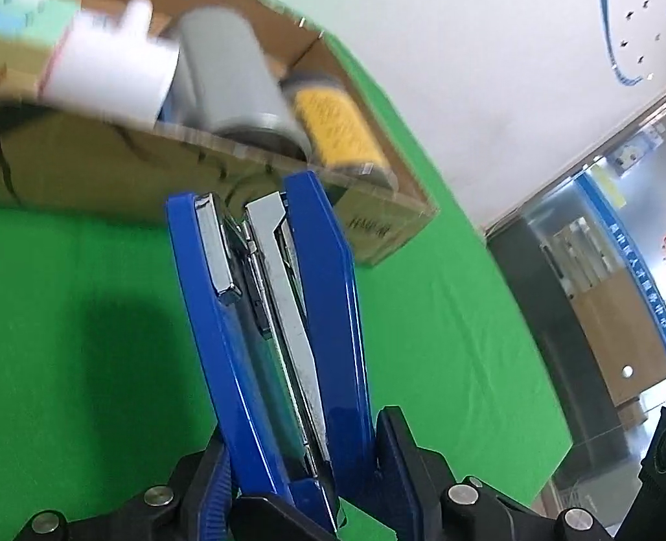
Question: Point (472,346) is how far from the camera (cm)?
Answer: I'd estimate 43.9 centimetres.

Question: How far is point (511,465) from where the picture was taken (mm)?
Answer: About 371 millimetres.

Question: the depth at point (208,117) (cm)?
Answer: 19.7 centimetres from the camera.

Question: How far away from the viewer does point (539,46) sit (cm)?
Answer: Roughly 131.6 centimetres from the viewpoint.

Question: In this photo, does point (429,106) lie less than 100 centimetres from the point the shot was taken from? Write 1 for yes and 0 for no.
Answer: 0

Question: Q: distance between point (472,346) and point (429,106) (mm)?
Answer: 1312 millimetres

